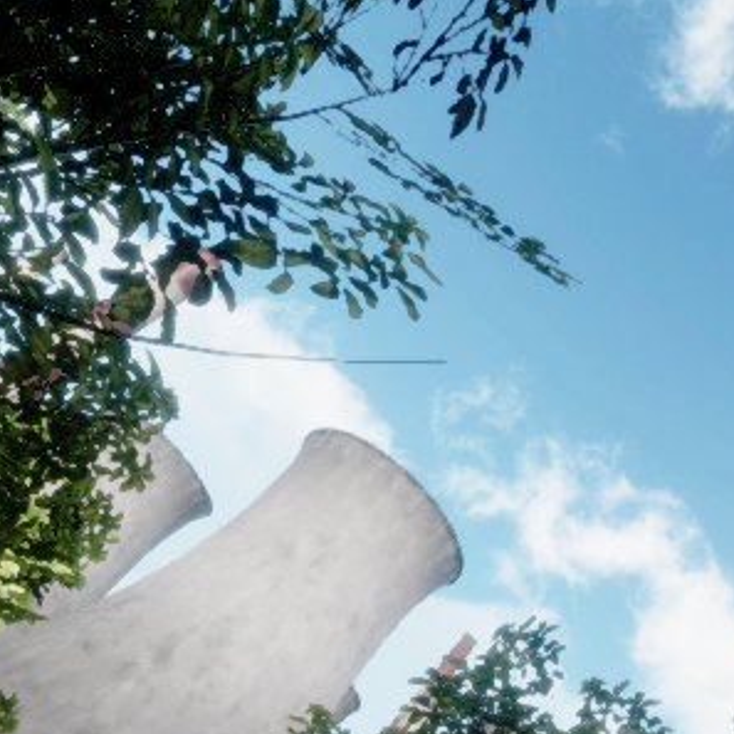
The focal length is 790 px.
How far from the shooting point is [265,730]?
72.2 m

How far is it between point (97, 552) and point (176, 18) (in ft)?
31.6

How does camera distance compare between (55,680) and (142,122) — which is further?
(55,680)

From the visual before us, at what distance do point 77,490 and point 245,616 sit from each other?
224 ft

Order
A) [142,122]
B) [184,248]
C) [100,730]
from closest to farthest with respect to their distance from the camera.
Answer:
[184,248]
[142,122]
[100,730]

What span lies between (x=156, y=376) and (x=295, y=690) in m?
78.0

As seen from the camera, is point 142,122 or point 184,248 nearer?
point 184,248

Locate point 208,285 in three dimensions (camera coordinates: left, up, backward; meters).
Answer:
(0.91, 0.47, -5.25)

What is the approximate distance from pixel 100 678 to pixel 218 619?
34.9 feet

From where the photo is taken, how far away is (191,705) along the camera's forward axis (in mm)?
69482

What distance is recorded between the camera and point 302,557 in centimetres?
8095

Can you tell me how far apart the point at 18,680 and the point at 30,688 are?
4.58ft

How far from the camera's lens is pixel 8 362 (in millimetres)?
7180

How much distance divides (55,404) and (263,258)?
3.92 m

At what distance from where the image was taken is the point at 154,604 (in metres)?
76.8

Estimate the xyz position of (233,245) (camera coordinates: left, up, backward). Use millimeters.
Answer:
(589, 554, -4062)

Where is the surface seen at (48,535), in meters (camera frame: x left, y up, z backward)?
(4.09, -2.33, -11.49)

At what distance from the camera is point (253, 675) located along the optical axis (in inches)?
2885

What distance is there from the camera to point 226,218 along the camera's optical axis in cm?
541

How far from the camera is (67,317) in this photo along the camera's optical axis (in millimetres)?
3923

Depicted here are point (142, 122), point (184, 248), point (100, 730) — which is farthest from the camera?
point (100, 730)

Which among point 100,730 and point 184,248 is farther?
point 100,730

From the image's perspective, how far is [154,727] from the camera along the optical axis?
2645 inches
